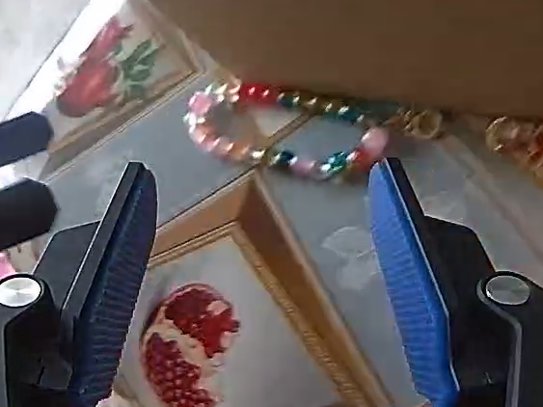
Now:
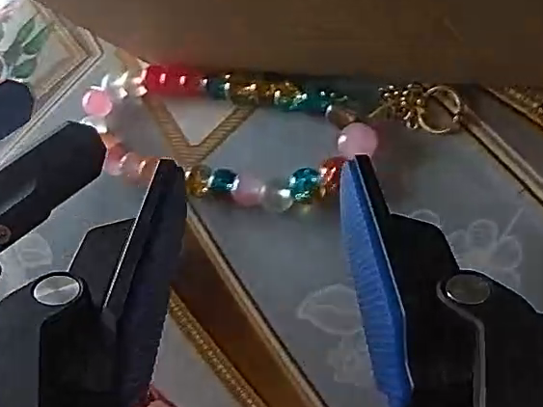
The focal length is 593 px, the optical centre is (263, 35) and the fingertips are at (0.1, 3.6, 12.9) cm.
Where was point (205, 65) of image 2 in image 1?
[284, 84]
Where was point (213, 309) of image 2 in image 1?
[266, 242]
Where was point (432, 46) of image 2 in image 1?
[436, 87]
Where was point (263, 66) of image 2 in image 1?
[322, 89]
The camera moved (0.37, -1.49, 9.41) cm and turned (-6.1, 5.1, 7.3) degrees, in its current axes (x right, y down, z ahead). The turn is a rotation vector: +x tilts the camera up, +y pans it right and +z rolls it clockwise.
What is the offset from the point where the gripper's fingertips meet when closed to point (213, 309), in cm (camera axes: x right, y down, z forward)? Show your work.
In image 1: (266, 242)
Lens distortion: large, but it has little effect on this depth
Corrected for the turn = (266, 242) rotated by (6.1, -5.1, -7.3) degrees = (236, 175)
Shift in y = 175 - 309 = -134 px
Pixels from centre = 175 - 35 = 140 px
Depth = (focal length * move down - pixels from centre * move ahead) / shift = (593 * (-1.49) - 140 * 9.41) / (-134) = (-883.57 - 1317.4) / (-134) = -2200.97 / (-134) = 16.4 cm
Right of the camera ≈ -1.5 cm
Down from the camera ≈ 8.2 cm
Offset = (right, down, depth) - fingertips = (-1.5, 8.2, 16.4) - (0.1, 3.6, 12.9) = (-1.6, 4.6, 3.5) cm
If I closed now, would that point be between the fingertips? no
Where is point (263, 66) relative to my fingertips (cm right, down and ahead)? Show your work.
In image 1: (322, 89)
Lens distortion: small
Corrected for the turn = (322, 89) rotated by (6.1, -5.1, -7.3) degrees = (271, 21)
Shift in y = 21 - 66 = -45 px
Pixels from centre = 21 - 35 = -14 px
Depth = (focal length * move down - pixels from centre * move ahead) / shift = (593 * (-1.49) - (-14) * 9.41) / (-45) = (-883.57 - (-131.74)) / (-45) = -751.83 / (-45) = 16.7 cm
Right of the camera = (x - centre x) * depth / focal length = (263 - 263) * 16.7 / 593 = 0.0 cm
Down from the camera = (y - centre y) * depth / focal length = (66 - 35) * 16.7 / 593 = 0.9 cm
Offset = (right, down, depth) - fingertips = (0.0, 0.9, 16.7) - (0.1, 3.6, 12.9) = (-0.1, -2.7, 3.8) cm
If I closed now, would that point be between the fingertips? no
